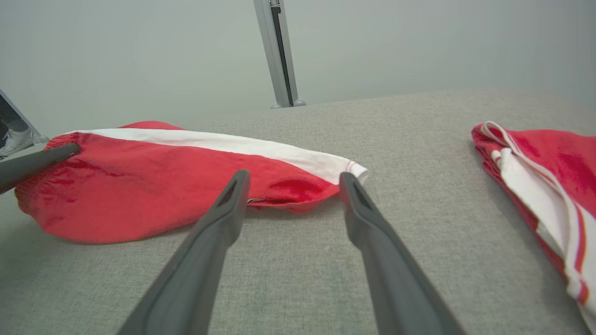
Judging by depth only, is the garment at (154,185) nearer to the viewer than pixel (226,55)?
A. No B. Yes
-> B
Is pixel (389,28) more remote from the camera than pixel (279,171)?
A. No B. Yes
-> B
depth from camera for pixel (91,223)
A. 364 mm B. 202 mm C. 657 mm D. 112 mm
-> B
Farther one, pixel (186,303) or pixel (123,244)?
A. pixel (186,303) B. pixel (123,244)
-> B
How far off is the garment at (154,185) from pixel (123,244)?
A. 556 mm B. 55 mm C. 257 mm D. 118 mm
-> B
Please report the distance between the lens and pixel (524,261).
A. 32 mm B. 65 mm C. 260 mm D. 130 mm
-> D
